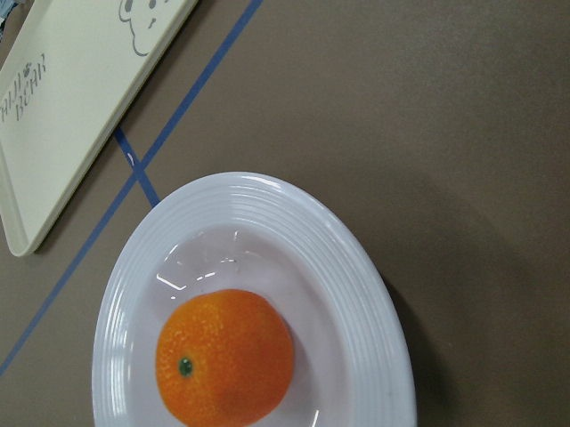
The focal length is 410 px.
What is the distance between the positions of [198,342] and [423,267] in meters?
0.113

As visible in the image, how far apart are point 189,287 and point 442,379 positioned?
0.506ft

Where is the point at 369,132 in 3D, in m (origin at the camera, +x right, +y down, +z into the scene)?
(0.045, -0.044, 0.225)

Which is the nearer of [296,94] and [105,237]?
[296,94]

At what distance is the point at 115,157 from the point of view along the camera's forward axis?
1.201ft

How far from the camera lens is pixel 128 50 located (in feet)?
1.225

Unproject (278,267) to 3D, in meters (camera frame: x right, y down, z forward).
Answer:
(-0.004, 0.030, 0.221)

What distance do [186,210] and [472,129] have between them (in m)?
0.163

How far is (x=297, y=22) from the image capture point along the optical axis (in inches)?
10.47

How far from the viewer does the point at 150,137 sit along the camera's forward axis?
1.115 feet

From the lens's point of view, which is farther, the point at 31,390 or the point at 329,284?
the point at 31,390

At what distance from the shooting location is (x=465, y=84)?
199 mm

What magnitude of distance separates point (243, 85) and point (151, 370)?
7.89 inches

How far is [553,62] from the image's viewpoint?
17.9cm

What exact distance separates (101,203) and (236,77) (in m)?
0.176

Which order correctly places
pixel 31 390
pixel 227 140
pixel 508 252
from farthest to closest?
pixel 31 390 > pixel 227 140 > pixel 508 252

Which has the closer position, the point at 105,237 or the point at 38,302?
the point at 105,237

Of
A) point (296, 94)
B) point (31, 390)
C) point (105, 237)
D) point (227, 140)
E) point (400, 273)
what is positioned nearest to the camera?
point (400, 273)

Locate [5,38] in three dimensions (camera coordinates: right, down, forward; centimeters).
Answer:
(-38.6, -23.9, 56.3)

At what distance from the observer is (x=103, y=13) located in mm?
411

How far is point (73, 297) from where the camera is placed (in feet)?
1.230

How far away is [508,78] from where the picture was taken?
18.8 cm

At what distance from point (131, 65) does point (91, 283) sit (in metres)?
0.197
